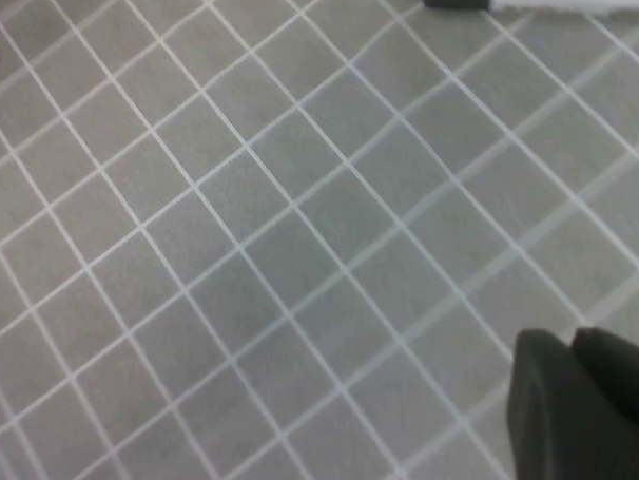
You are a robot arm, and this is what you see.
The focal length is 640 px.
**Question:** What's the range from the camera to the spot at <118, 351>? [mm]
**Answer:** Somewhere near 352 millimetres.

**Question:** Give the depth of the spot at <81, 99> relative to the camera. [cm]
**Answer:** Looks like 40.3 centimetres.

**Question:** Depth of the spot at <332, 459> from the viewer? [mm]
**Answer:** Approximately 316 millimetres.

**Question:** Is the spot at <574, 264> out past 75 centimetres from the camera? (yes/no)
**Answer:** No.

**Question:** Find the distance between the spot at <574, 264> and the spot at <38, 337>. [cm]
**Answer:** Around 29.3 centimetres, point to point.

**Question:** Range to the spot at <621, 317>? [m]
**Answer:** I'd estimate 0.311 metres.

